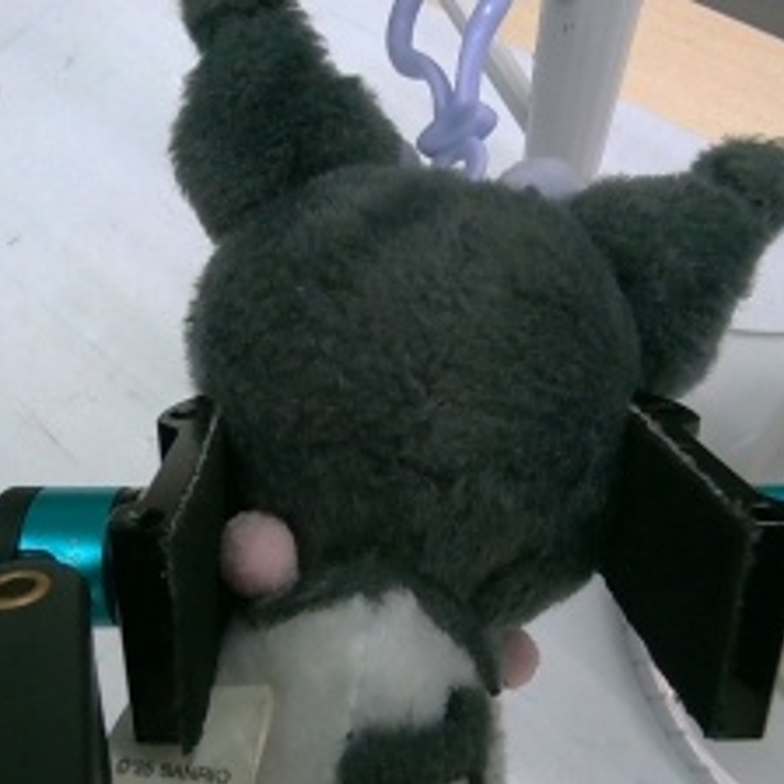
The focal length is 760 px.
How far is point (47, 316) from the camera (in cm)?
29.0
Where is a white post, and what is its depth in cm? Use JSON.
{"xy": [582, 40], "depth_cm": 14.8}
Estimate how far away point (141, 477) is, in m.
0.261
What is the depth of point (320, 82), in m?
0.103
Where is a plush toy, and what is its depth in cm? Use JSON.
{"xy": [439, 316], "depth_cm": 8.7}
